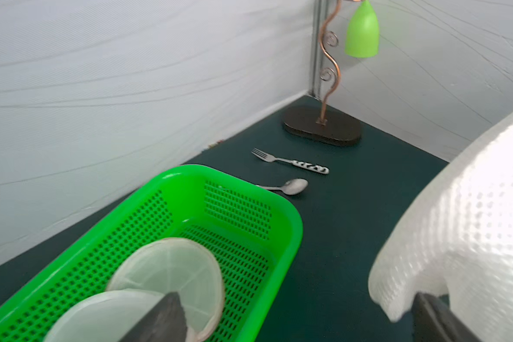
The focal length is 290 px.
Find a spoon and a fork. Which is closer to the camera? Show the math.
Spoon: at (294, 186), depth ≈ 59.7 cm
Fork: at (260, 153), depth ≈ 69.0 cm
Depths: 59.7 < 69.0
Answer: spoon
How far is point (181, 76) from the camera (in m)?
0.590
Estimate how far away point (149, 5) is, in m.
0.487
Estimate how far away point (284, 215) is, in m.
0.443
